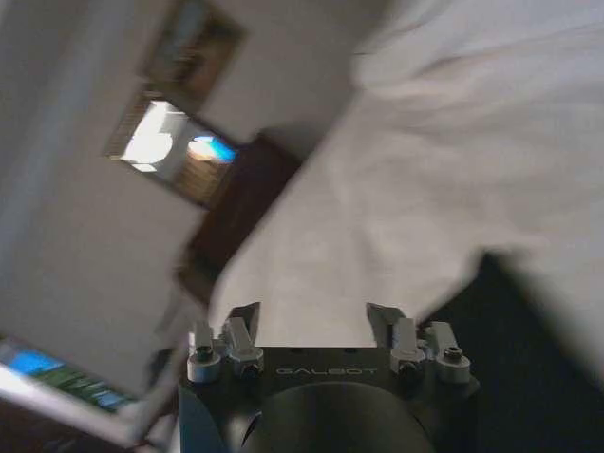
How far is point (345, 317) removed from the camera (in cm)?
50.5

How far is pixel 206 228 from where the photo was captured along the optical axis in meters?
3.080

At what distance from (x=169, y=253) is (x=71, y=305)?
119.4 cm

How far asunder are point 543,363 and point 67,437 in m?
5.337

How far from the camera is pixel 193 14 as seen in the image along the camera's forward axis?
3.045 m

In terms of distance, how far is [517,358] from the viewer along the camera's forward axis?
26.0 cm

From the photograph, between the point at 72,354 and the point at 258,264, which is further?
the point at 72,354

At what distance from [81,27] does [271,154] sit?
72.13 inches

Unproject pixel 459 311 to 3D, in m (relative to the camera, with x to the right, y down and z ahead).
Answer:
(0.143, 0.077, 0.339)

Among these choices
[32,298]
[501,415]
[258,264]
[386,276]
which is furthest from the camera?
[32,298]

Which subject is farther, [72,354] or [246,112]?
[72,354]

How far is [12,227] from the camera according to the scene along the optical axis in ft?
11.313

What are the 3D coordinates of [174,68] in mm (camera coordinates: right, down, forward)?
(-1092, -1349, 3154)

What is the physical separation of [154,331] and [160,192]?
1.513 meters

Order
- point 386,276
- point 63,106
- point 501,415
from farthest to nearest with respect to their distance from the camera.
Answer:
point 63,106
point 386,276
point 501,415

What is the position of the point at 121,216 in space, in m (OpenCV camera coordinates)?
(-1.722, -0.099, 3.498)

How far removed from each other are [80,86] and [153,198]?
1.110 m

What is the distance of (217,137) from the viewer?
3.324 meters

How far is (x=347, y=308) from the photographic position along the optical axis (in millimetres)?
513

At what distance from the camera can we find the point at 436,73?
2.498ft

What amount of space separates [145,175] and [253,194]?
1.122m

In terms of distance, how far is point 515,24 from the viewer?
45.7 centimetres

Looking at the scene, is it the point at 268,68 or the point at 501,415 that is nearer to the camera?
the point at 501,415
